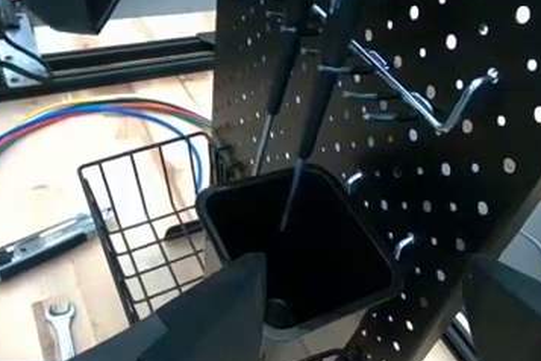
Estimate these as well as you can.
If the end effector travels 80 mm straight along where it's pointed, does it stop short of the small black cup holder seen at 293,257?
Yes
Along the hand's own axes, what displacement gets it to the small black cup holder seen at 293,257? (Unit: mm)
left by 28, then down by 102, then forward by 189
